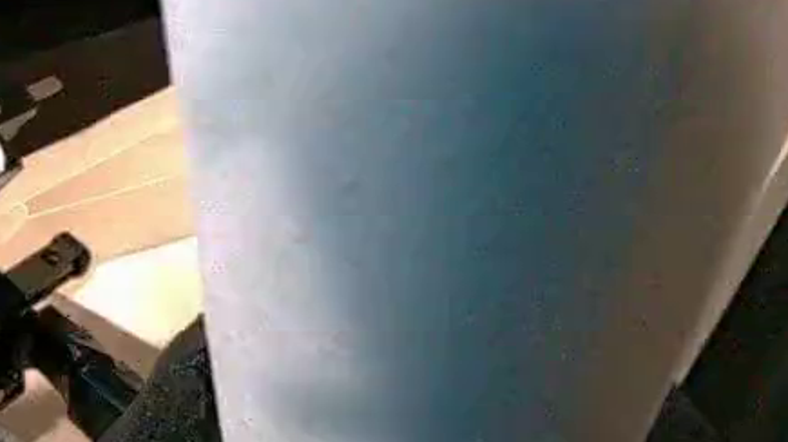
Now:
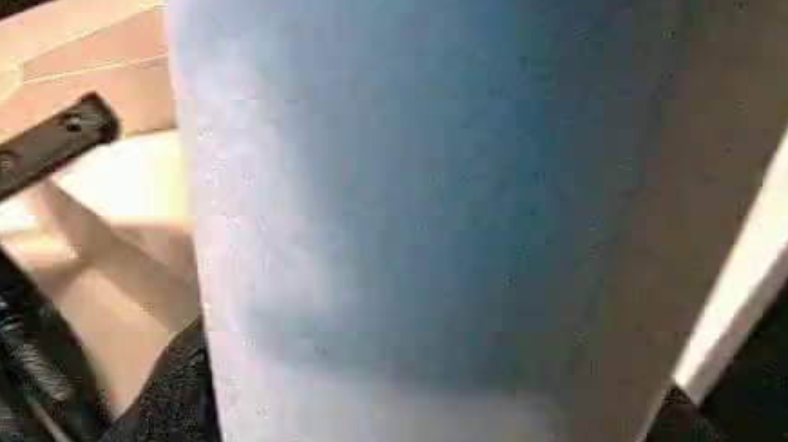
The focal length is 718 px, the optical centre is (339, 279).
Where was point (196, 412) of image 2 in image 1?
on the gripper
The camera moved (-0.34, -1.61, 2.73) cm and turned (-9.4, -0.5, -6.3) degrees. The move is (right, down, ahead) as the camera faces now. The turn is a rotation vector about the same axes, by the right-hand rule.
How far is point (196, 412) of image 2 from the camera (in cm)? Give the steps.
In image 1: it moves with the camera, so can't triangulate
Depth by eye ≈ 7.9 cm
